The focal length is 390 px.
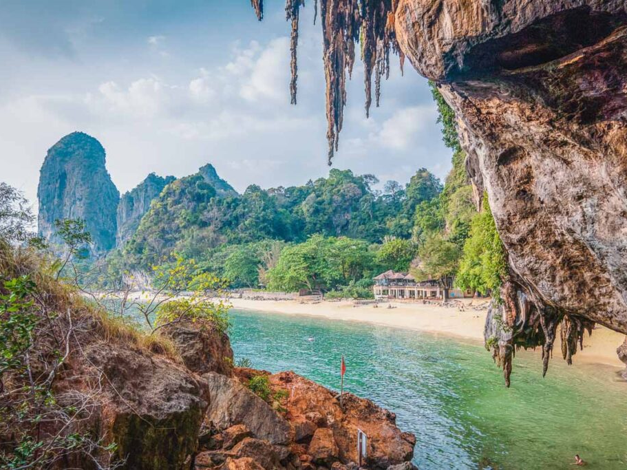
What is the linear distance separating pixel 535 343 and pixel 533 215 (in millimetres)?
5551

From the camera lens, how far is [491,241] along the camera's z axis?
10.5 m

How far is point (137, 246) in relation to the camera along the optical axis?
247 ft

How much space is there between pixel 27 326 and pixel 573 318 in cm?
1092

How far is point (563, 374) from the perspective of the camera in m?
17.2

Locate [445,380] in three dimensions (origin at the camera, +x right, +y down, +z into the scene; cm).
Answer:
(549, 607, 1627)

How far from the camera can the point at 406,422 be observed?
38.8 ft

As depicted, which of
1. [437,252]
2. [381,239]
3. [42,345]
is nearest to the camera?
[42,345]

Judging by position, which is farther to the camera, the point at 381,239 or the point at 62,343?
the point at 381,239

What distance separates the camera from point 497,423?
1189 cm

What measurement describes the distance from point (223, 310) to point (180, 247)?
67.4 metres

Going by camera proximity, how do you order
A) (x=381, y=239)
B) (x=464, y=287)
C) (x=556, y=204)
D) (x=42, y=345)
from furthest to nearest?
(x=381, y=239), (x=464, y=287), (x=556, y=204), (x=42, y=345)

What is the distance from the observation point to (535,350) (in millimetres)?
21082

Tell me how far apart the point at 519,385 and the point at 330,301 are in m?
30.6

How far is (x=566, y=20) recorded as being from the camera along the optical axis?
14.8ft

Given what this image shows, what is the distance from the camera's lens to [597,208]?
589 cm

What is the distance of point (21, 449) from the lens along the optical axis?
9.51 feet

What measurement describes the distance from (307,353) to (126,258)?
62.8 metres

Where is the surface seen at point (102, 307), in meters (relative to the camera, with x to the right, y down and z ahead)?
(-2.88, 0.98, 5.25)

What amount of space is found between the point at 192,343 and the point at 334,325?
25.7 m

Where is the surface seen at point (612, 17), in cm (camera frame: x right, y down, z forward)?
(325, -237, 429)

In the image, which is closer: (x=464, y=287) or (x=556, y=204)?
(x=556, y=204)

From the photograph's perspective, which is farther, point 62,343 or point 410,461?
point 410,461
